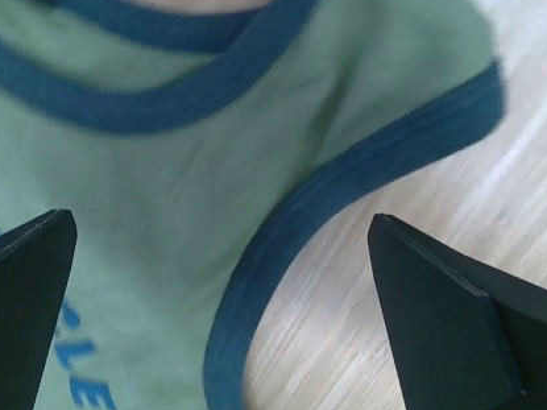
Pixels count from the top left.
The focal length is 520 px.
> Check the photo: how much farther is the spot at pixel <168, 409> than the spot at pixel <5, 19>?
(1) 2.4 inches
(2) 4.4 inches
(3) 7.9 inches
1
> Say whether the navy-trimmed strap near <384, 108> is located less than 20 inches from the camera that shot this.
(1) No
(2) Yes
2
> Where along the depth axis is the spot at pixel <83, 401>, counting from the camera?
(1) 9.8 inches
(2) 4.8 inches
1
> Length of the straight line joining the spot at pixel <168, 409> and the navy-trimmed strap near <384, 108>?
(1) 14.4 inches
(2) 6.7 inches
(3) 31.2 inches
2
